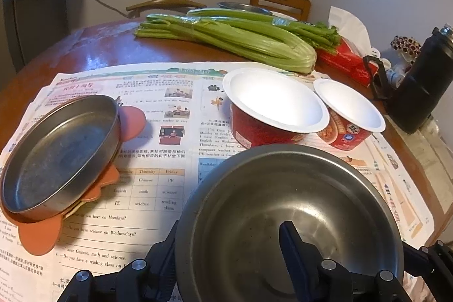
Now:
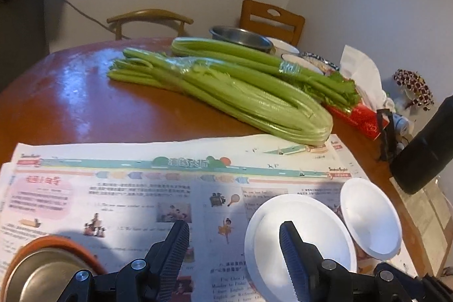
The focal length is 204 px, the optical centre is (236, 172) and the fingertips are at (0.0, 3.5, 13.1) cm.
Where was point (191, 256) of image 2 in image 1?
[186, 115]
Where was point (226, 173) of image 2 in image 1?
[223, 77]
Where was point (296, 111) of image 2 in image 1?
[283, 44]
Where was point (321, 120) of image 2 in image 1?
[304, 50]
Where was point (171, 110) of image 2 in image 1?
[184, 50]
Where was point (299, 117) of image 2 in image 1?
[285, 48]
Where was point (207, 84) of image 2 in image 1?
[212, 29]
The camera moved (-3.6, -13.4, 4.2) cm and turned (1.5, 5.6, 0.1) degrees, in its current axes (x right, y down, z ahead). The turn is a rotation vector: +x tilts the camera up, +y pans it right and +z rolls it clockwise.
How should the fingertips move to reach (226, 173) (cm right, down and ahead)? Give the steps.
In image 1: (223, 77)
Lens distortion: too large to triangulate
Depth ~ 23.6 cm
Right of the camera = (x - centre x) * depth / focal length = (226 - 236) * 23.6 / 204 = -1.2 cm
Down from the camera = (y - centre y) * depth / focal length = (173 - 172) * 23.6 / 204 = 0.1 cm
From the fingertips = (right, down, depth) - fingertips = (-1.2, 0.1, 23.6) - (0.0, 3.5, 13.1) = (-1.2, -3.4, 10.5) cm
Would the fingertips close on that exact spot? no
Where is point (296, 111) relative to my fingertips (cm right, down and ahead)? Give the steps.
In image 1: (283, 44)
Lens distortion: too large to triangulate
Depth ~ 28.2 cm
Right of the camera ~ 8.9 cm
Down from the camera ~ -9.0 cm
From the fingertips = (right, down, depth) - fingertips = (8.9, -9.0, 28.2) - (0.0, 3.5, 13.1) = (8.9, -12.5, 15.1) cm
Would the fingertips close on that exact spot? no
